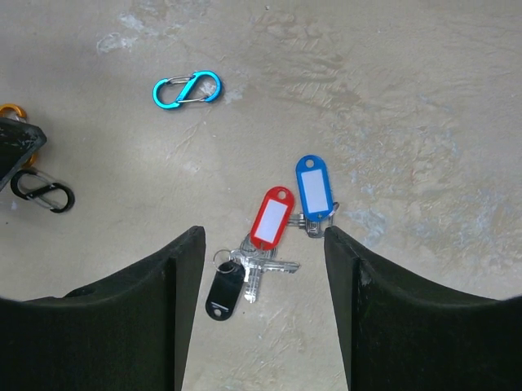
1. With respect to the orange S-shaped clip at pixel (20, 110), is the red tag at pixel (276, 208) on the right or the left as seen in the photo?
right
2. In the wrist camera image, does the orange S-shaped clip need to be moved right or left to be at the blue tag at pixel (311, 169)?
right
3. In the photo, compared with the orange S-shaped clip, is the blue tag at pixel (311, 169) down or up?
down
